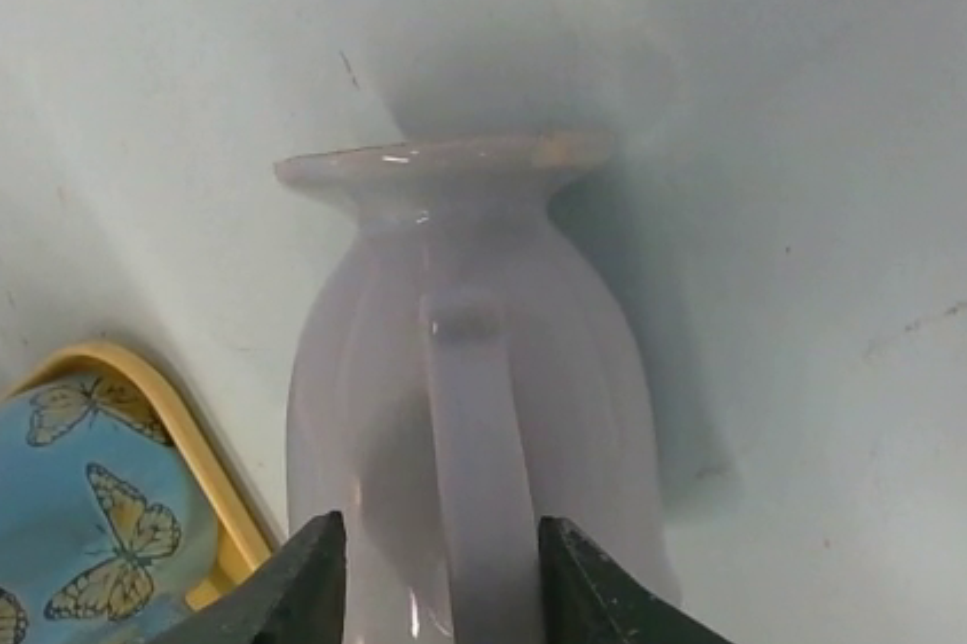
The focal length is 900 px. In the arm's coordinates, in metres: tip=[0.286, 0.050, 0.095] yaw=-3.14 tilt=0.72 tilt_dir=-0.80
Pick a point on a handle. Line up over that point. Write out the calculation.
Handle: pixel (491, 542)
Where the gripper would land: (440, 529)
Error right in the picture ≈ 0.015 m
Error up in the picture ≈ 0.007 m
Picture right, in the arm's axes = (cos(yaw), sin(yaw)) = (cos(-3.14), sin(-3.14)) = (-1.000, -0.002)
Picture up, in the arm's axes = (-sin(yaw), cos(yaw)) = (0.002, -1.000)
Move = error right * picture right + error up * picture up = 0.015 * (-1.000, -0.002) + 0.007 * (0.002, -1.000) = (-0.015, -0.007) m
Goal = tip + move = (0.286, 0.050) + (-0.015, -0.007) = (0.271, 0.043) m
Length of the move = sqrt((-0.015)^2 + (-0.007)^2) = 0.017 m
Lined up already (within 0.02 m)? 0.017 < 0.02, so yes
